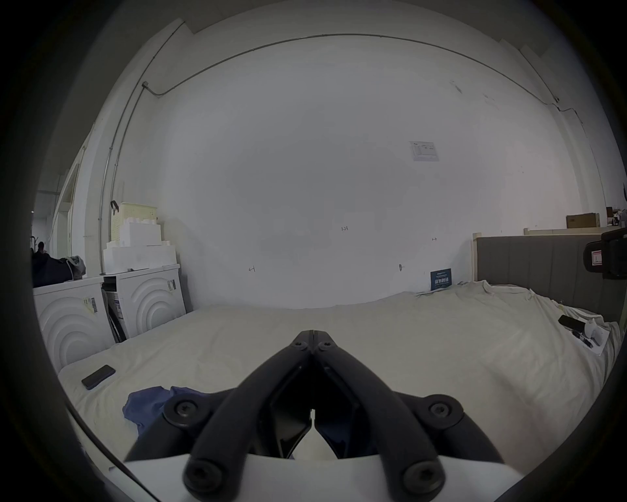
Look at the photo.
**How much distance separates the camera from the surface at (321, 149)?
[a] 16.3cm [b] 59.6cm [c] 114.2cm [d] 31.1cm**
c

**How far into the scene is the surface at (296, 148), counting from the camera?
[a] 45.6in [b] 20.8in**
a

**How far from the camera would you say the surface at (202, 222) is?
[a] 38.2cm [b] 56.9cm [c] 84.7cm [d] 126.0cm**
d

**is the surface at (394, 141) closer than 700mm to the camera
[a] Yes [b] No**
b

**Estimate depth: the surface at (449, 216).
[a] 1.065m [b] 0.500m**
a

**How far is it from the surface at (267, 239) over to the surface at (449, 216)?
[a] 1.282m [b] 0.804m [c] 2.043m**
a

